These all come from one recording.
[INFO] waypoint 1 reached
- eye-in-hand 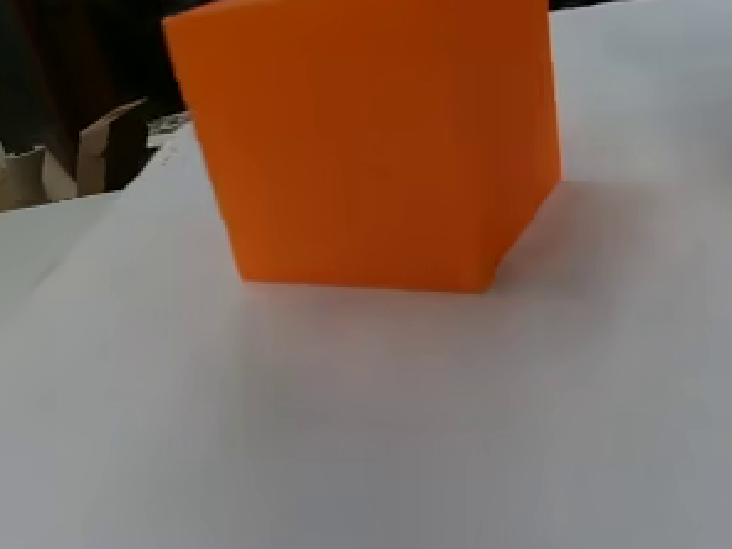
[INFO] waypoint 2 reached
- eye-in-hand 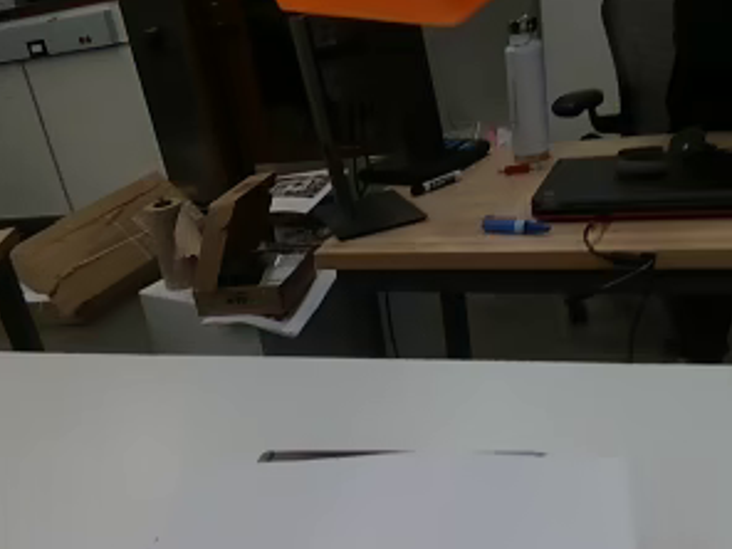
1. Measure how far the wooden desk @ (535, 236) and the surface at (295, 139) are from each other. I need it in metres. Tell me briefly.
3.069 metres or so.
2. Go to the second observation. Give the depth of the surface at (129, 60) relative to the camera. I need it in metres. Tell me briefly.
Roughly 3.925 metres.
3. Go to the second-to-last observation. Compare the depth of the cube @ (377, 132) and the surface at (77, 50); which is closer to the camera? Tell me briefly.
Going with the cube @ (377, 132).
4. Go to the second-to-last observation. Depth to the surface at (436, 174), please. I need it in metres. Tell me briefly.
Looks like 0.110 metres.
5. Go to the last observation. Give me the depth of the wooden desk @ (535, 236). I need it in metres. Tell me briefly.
Roughly 1.156 metres.
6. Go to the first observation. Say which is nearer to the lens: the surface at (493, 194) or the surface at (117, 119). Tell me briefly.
The surface at (493, 194) is nearer.
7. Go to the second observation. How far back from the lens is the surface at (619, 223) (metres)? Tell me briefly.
Around 1.146 metres.
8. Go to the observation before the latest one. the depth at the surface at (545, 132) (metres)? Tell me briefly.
The depth is 0.143 metres.
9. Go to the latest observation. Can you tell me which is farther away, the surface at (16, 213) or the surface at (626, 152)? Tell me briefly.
Looks like the surface at (16, 213).
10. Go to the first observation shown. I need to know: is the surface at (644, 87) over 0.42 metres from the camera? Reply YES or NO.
NO
